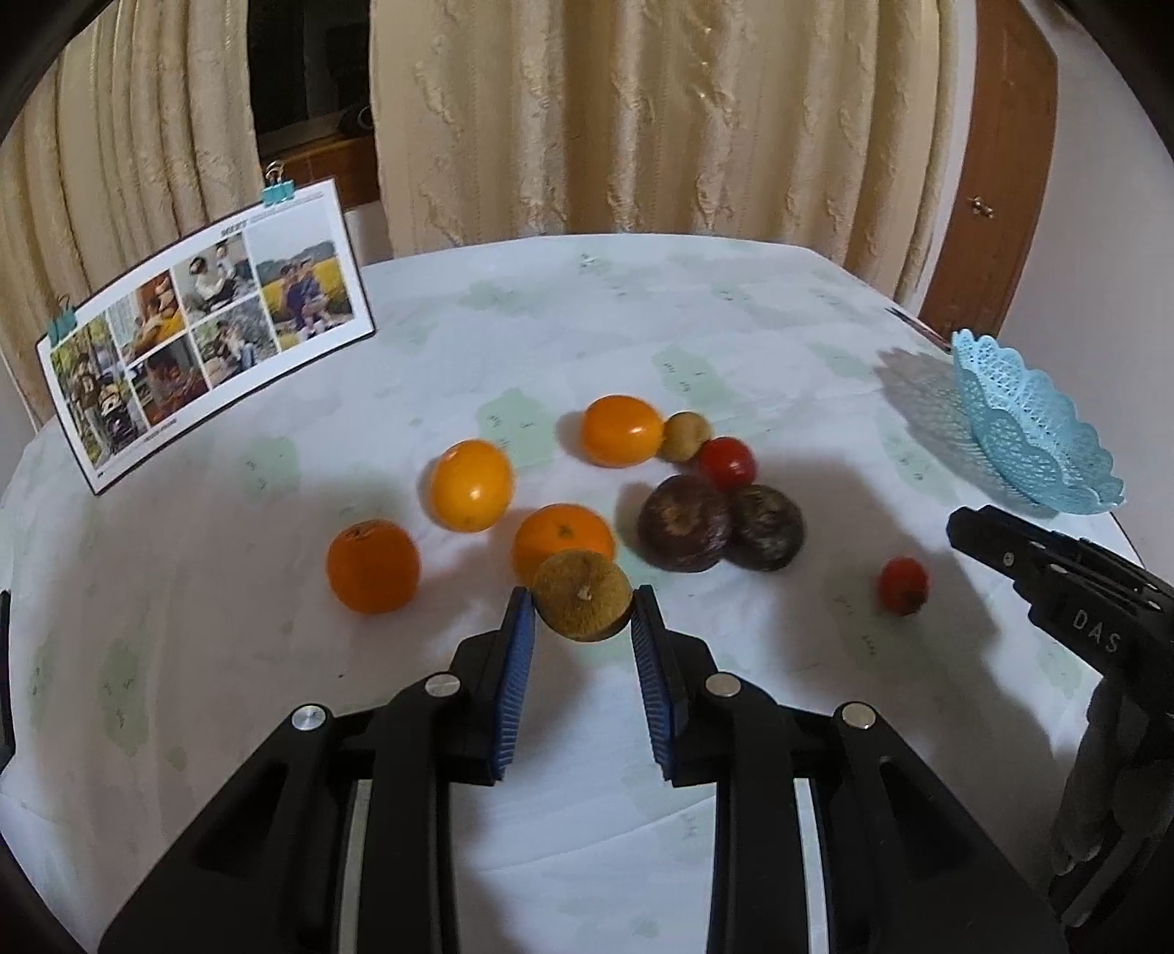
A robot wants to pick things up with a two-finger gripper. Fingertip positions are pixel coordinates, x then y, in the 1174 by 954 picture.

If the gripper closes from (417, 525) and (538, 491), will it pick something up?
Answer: Yes

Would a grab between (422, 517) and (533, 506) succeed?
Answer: Yes

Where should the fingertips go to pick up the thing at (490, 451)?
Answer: [[414, 515], [538, 487]]

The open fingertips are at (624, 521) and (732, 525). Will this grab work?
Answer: No

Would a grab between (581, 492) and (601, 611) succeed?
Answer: No

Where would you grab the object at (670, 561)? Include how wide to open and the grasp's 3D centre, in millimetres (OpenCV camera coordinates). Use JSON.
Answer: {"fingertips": [[645, 494], [705, 589]], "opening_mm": 55, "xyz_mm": [40, 24, 193]}

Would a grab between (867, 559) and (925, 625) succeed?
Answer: Yes

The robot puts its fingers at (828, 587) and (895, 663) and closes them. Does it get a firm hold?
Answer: No

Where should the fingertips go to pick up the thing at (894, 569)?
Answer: [[861, 560], [922, 633]]

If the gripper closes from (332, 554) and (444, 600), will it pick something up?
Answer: Yes

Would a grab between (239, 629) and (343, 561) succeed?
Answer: No

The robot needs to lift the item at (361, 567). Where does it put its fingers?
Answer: [[324, 619], [441, 542]]

